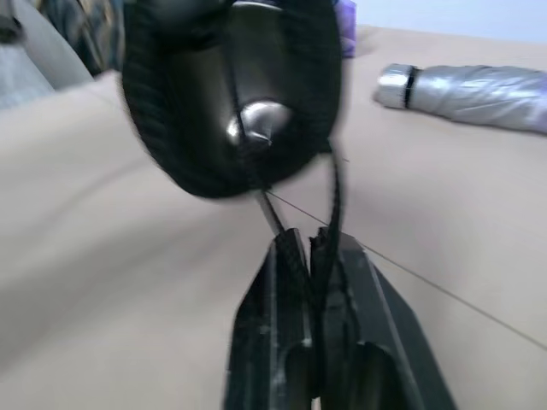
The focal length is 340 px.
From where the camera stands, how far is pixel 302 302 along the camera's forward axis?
0.065 meters

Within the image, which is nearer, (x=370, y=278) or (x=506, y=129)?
(x=370, y=278)

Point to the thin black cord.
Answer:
[336,193]

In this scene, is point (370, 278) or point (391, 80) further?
point (391, 80)

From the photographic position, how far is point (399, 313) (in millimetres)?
64

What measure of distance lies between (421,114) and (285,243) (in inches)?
10.80

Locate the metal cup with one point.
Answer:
(256, 120)

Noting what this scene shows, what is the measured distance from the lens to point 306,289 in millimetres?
69

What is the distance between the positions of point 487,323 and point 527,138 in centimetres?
17.7

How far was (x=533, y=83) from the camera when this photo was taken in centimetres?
24.5

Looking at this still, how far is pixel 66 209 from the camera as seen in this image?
0.860 ft

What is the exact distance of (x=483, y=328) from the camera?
0.150m

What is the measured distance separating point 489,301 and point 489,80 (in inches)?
7.41

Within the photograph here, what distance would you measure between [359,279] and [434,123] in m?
0.267

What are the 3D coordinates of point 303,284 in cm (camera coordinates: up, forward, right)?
(-1.6, 7.0, 0.7)

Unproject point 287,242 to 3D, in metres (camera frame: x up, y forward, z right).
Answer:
(-0.009, 0.081, 0.004)

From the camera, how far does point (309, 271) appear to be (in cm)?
7.6

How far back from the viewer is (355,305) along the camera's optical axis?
6.4cm

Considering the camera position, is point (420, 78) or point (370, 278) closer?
point (370, 278)
